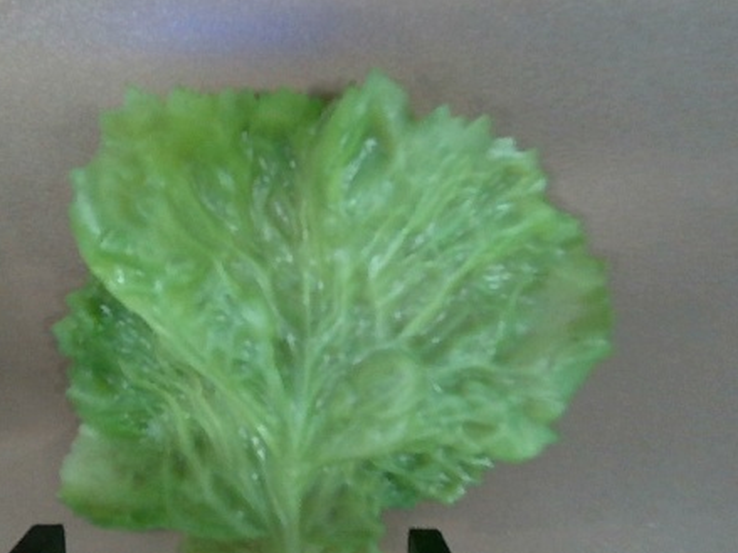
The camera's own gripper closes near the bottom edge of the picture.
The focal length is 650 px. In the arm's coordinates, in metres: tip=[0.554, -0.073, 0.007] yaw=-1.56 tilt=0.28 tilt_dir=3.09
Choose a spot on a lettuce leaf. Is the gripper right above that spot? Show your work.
Lettuce leaf: pixel (323, 394)
Going straight down, the gripper lands at: (242, 549)
Offset right in the image: about 0.020 m
Offset up in the image: about 0.052 m
Image right, in the arm's axes = (cos(yaw), sin(yaw)) = (cos(-1.56), sin(-1.56)) = (0.011, -1.000)
Image up, in the arm's axes = (-sin(yaw), cos(yaw)) = (1.000, 0.011)
Move = offset right * image right + offset up * image up = 0.020 * (0.011, -1.000) + 0.052 * (1.000, 0.011) = (0.052, -0.019) m
New position = tip + move = (0.554, -0.073) + (0.052, -0.019) = (0.606, -0.092) m
Distance to move = sqrt(0.052^2 + (-0.019)^2) = 0.055 m
Lined up (within 0.02 m)? 0.055 >= 0.02, so no
